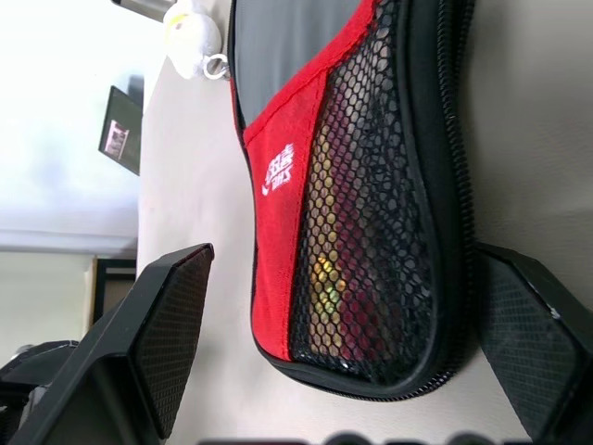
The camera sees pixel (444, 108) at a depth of 9.0 centimetres.
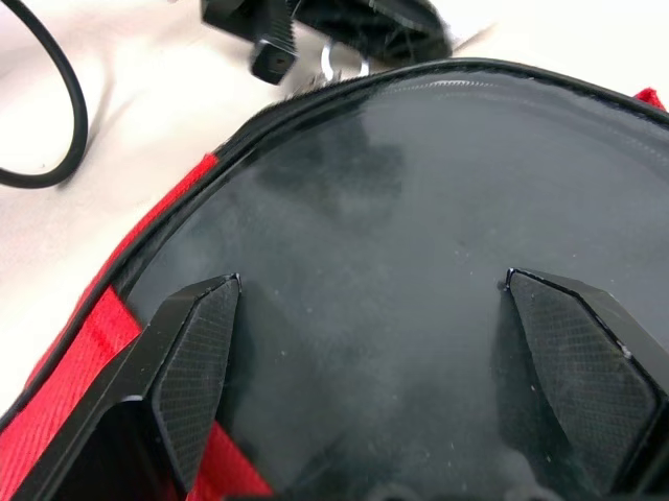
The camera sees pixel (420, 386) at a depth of 9.5 centimetres.
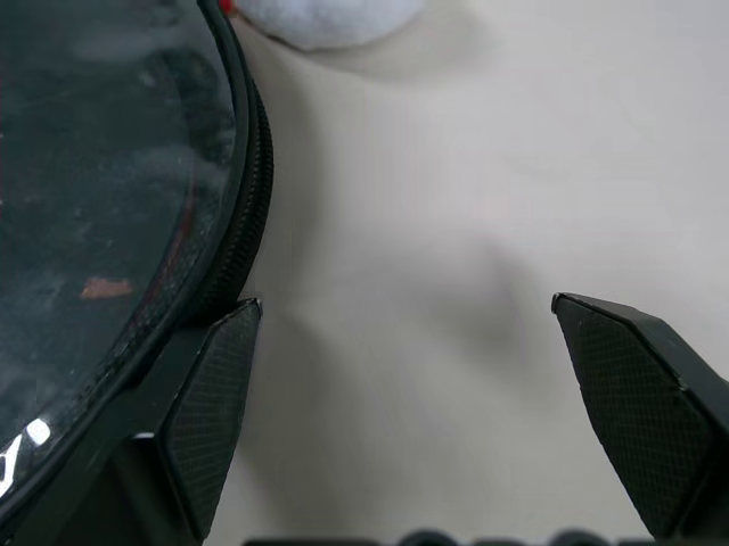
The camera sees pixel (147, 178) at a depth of 11.0 centimetres.
